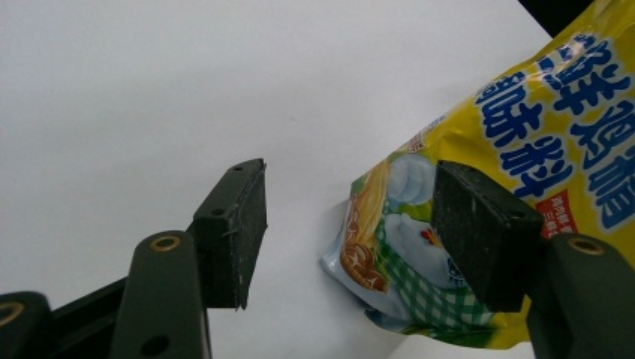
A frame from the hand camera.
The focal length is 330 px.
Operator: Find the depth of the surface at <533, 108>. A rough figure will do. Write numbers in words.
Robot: Twelve centimetres.
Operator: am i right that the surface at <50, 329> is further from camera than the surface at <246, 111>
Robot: No.
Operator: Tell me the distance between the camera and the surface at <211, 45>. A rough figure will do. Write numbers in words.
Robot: Twenty-four centimetres.
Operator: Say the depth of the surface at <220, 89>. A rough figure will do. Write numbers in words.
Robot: Twenty-three centimetres.
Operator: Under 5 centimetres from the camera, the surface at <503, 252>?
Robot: No.
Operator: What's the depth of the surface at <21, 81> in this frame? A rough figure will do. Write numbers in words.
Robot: Eighteen centimetres.
